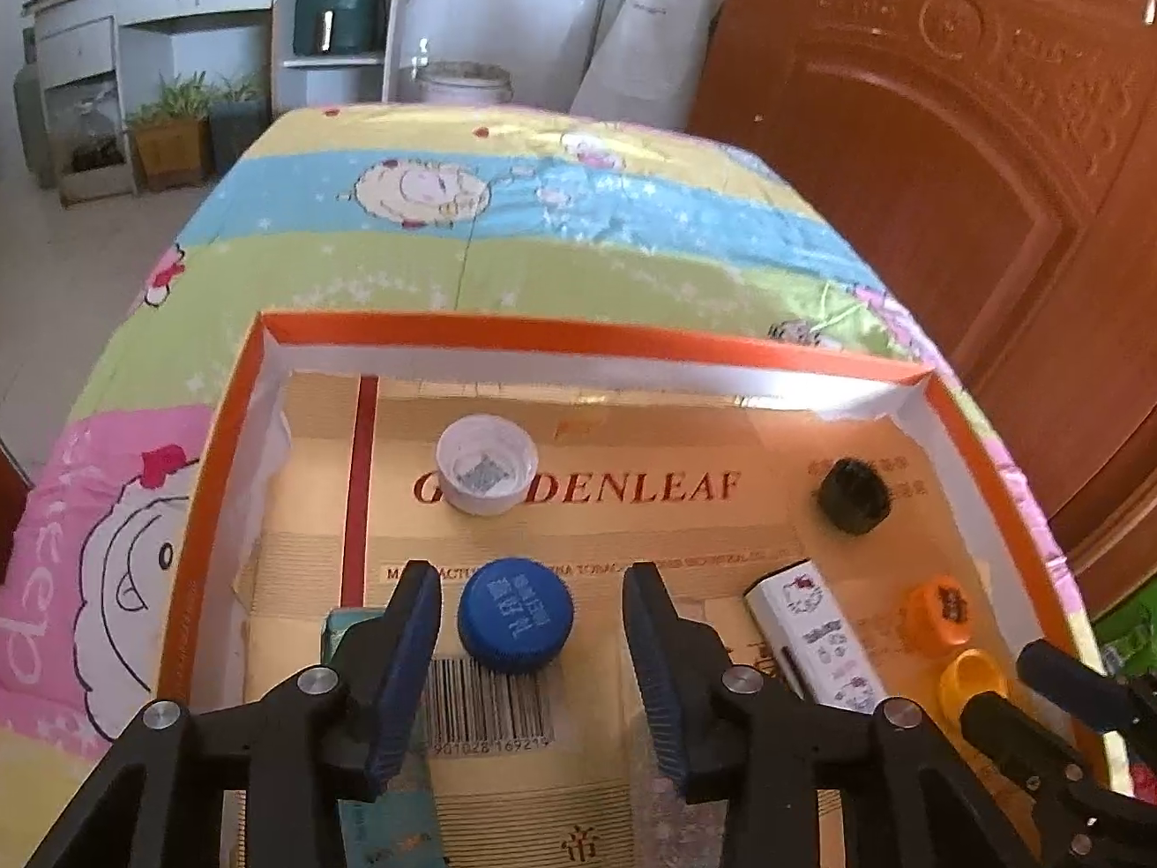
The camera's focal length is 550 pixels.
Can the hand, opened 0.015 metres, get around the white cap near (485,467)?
No
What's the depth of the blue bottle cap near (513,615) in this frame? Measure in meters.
0.13 metres
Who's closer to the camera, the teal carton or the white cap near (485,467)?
The teal carton
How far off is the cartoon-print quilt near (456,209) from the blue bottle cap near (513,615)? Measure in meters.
0.24 metres
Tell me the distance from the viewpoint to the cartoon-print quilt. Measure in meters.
0.29 metres
